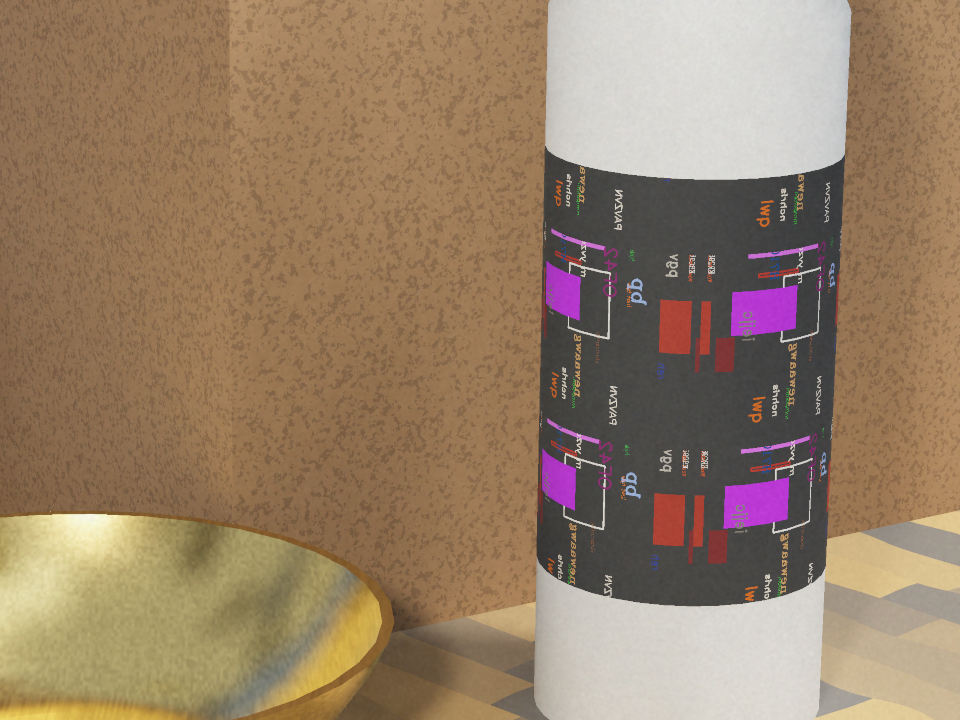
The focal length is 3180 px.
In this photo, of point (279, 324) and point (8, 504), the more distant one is point (8, 504).
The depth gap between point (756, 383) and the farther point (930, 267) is 0.19 meters.
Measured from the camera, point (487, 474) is 0.90 meters away.
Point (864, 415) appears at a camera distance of 0.97 meters.
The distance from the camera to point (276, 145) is 0.83 meters.
